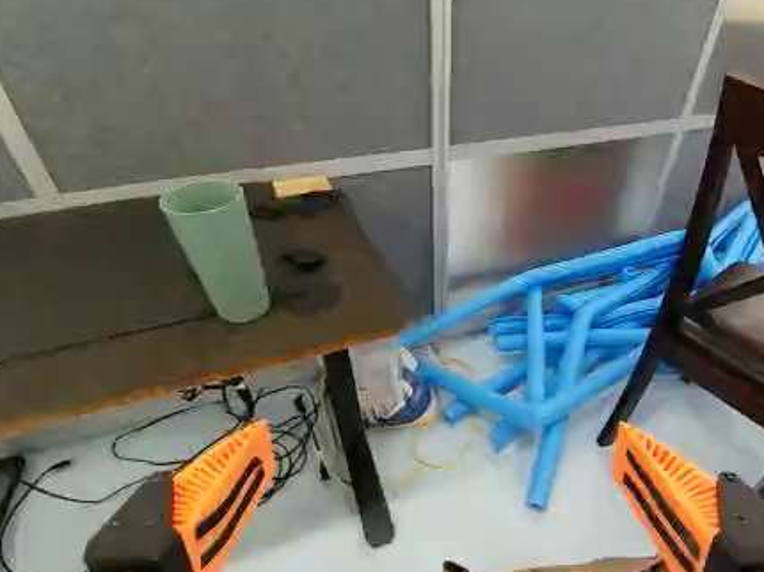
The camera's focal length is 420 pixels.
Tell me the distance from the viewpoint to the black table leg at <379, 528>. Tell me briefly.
Around 99.5 centimeters.
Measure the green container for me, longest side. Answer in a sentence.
It's about 17.7 centimeters long.
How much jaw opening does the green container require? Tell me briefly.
About 8.1 centimeters.
